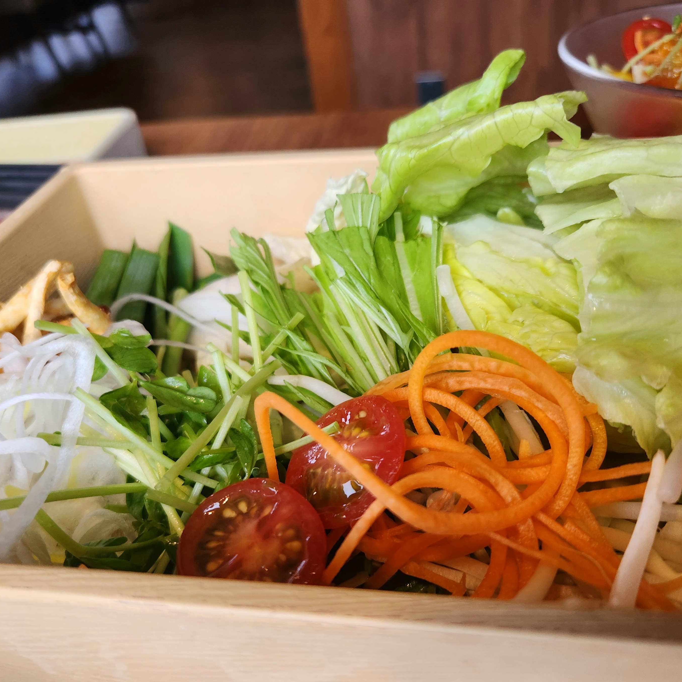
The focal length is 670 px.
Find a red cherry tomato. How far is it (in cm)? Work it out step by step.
Position in the image: (253, 536)
Edge pixels: (182, 534), (324, 536)
Span in the image = sqrt((324 - 182)**2 + (536 - 534)**2) = 142 px
True span ~ 3.0 cm
Depth = focal length * true span / span in the image = 670 * 3.0 / 142 = 14.2 cm
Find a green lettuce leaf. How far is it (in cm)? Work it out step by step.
Position in the image: (468, 153)
Edge pixels: (378, 191), (585, 98)
Span in the image = sqrt((585 - 378)**2 + (191 - 98)**2) = 227 px
True span ~ 6.1 cm
Depth = focal length * true span / span in the image = 670 * 6.1 / 227 = 18.0 cm
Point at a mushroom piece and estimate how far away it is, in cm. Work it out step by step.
Position in the image: (39, 299)
Edge pixels: (25, 343), (52, 259)
Span in the image = sqrt((52 - 25)**2 + (343 - 259)**2) = 88 px
True span ~ 2.5 cm
Depth = focal length * true span / span in the image = 670 * 2.5 / 88 = 19.0 cm
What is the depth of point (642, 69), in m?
0.24
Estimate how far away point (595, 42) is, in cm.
25.9
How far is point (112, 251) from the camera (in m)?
0.25
